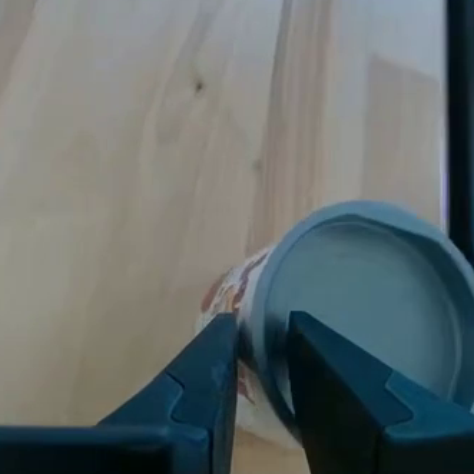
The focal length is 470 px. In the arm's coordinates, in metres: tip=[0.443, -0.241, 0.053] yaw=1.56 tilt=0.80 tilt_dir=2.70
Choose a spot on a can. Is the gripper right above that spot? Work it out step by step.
Can: pixel (364, 268)
Spot straight below the gripper: (257, 332)
Offset right in the image: about 0.028 m
Offset up in the image: about 0.017 m
Image right, in the arm's axes = (cos(yaw), sin(yaw)) = (cos(1.56), sin(1.56)) = (0.011, 1.000)
Image up, in the arm's axes = (-sin(yaw), cos(yaw)) = (-1.000, 0.011)
Move = offset right * image right + offset up * image up = 0.028 * (0.011, 1.000) + 0.017 * (-1.000, 0.011) = (-0.017, 0.028) m
Target = tip + move = (0.443, -0.241) + (-0.017, 0.028) = (0.426, -0.213) m
Length of the move = sqrt((-0.017)^2 + 0.028^2) = 0.033 m
Lined up (within 0.02 m)? 0.033 >= 0.02, so no
